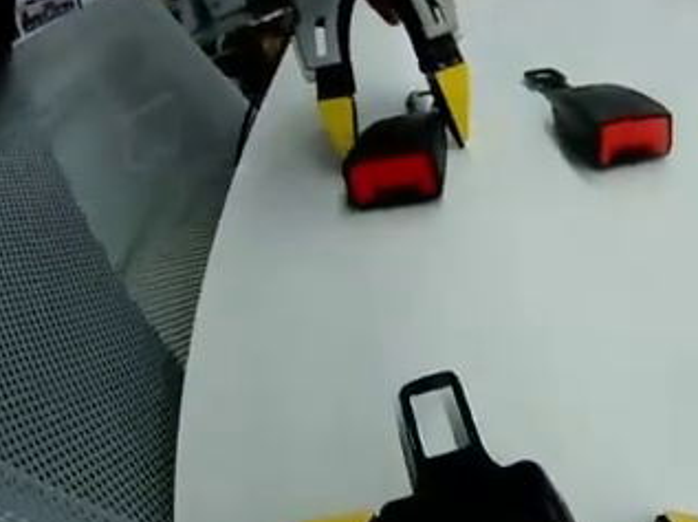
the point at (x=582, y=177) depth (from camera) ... 226 millimeters
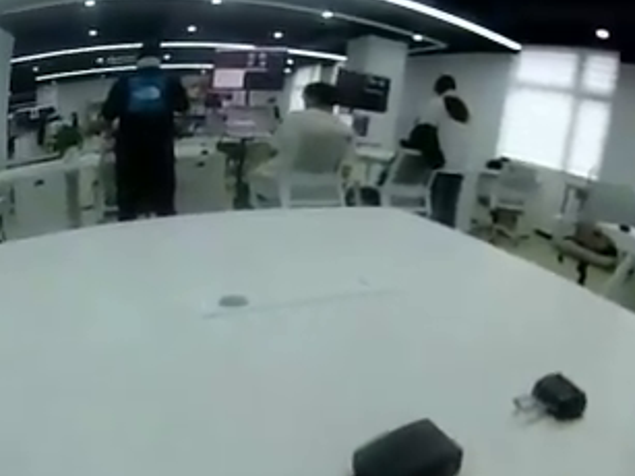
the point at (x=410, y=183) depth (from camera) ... 3813 millimeters
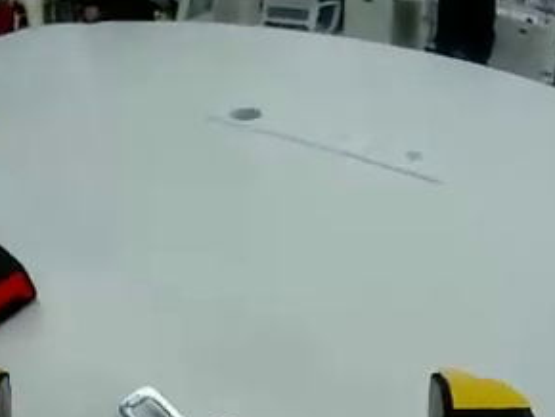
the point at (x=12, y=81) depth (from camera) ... 754 millimeters
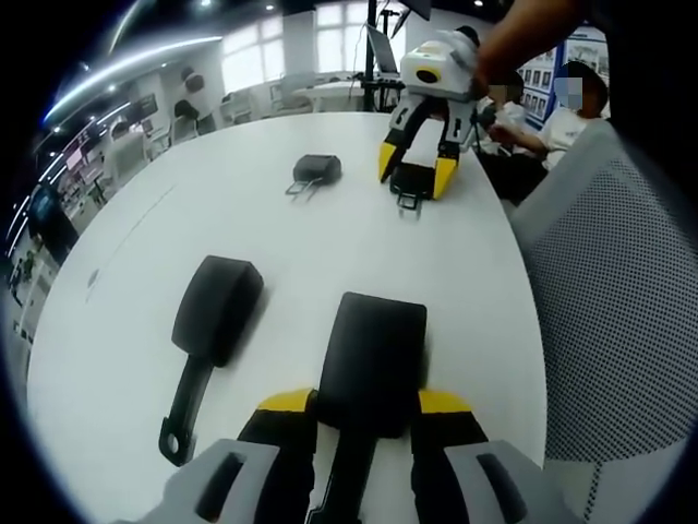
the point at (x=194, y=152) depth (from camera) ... 478 millimeters
